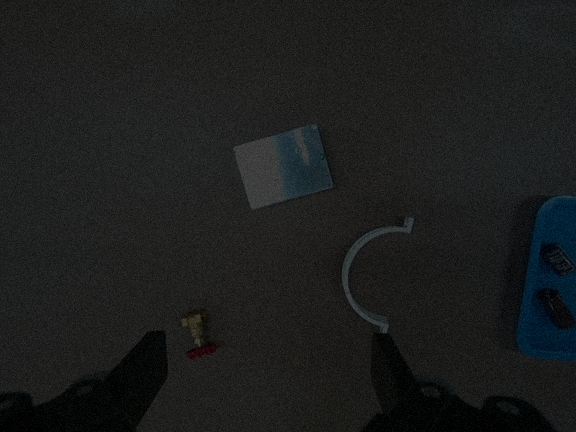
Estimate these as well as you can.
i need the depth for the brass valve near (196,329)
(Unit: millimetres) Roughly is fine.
Close to 581 mm.
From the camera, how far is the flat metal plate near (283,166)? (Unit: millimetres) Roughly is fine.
About 526 mm from the camera.
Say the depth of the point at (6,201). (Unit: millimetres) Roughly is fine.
Approximately 586 mm.
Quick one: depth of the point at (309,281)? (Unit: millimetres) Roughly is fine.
It's 585 mm away.
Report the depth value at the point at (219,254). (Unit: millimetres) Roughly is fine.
The camera is 586 mm from the point at (219,254).
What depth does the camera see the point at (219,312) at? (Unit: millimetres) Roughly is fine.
I'd say 598 mm.
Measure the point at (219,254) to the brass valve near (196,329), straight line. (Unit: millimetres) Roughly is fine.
My estimate is 130 mm.
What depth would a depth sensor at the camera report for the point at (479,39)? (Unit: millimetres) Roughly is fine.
About 532 mm.
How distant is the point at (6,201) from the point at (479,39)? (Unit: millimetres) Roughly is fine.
They're about 813 mm apart.
